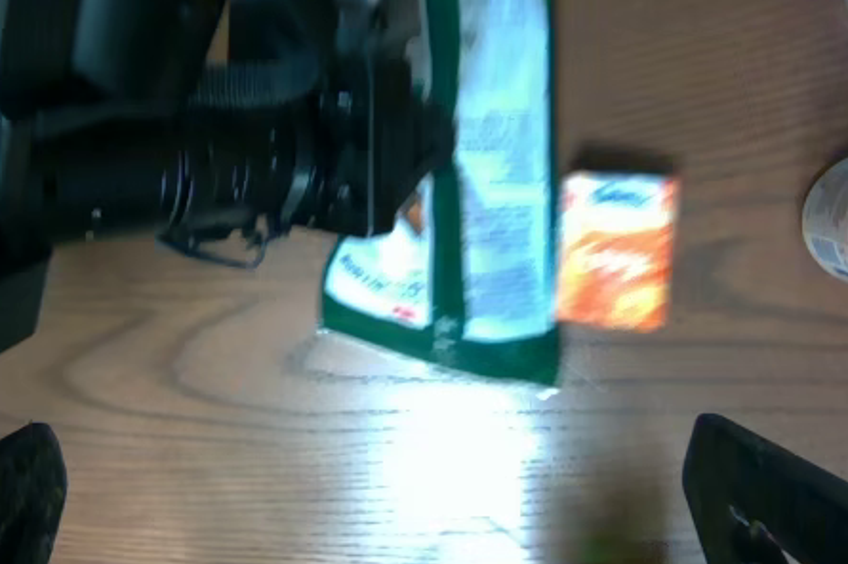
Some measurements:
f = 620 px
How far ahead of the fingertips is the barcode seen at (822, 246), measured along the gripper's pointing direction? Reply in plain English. Approximately 0.185 m.
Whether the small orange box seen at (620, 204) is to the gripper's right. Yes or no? Yes
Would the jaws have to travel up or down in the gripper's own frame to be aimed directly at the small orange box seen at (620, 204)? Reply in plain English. It's down in the gripper's frame.
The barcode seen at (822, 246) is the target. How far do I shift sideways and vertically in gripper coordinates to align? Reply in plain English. Move the gripper 0.210 m right and 0.045 m down.
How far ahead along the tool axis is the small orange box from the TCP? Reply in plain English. Roughly 0.209 m ahead of the tips.
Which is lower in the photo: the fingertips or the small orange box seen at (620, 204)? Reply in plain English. In the photo, the fingertips appear lower than the small orange box seen at (620, 204).
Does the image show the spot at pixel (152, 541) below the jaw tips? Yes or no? Yes.
